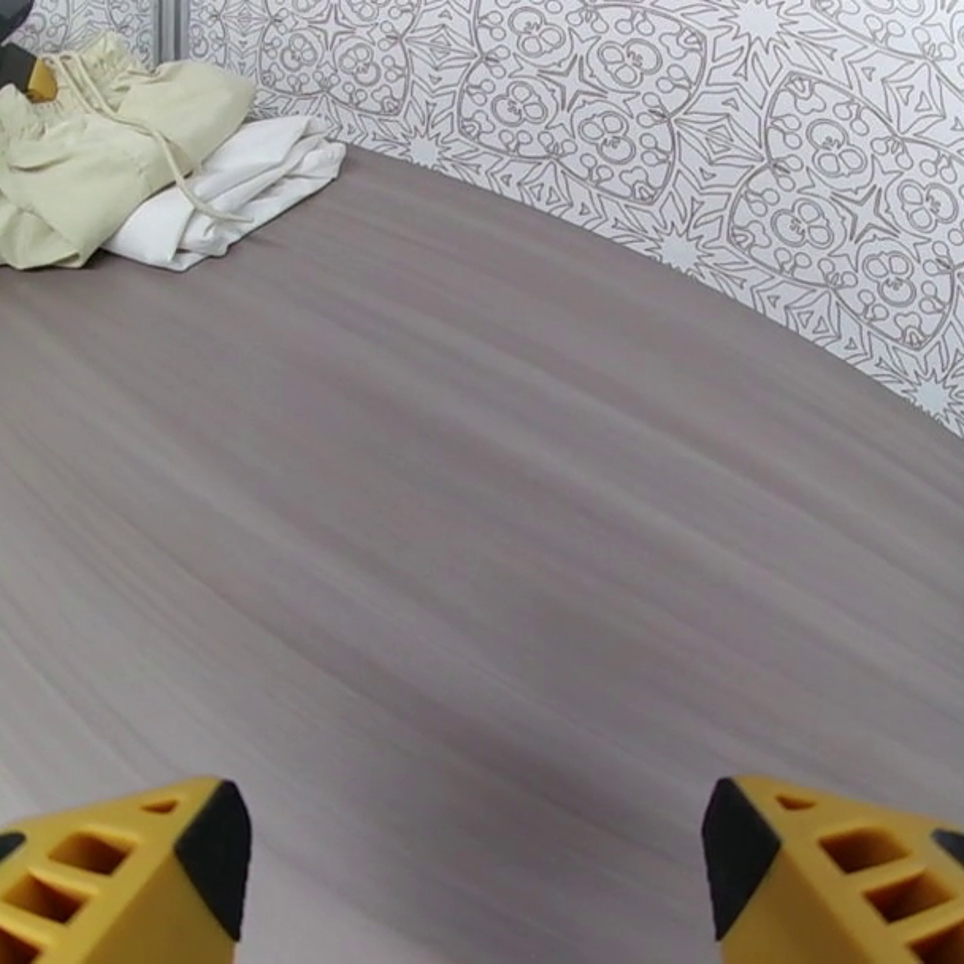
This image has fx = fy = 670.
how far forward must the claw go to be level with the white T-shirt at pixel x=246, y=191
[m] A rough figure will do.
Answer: 0.40 meters
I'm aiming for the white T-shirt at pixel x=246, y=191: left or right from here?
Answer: left
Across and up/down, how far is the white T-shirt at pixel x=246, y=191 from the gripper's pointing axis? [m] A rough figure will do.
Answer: left: 0.17 meters / up: 0.08 meters
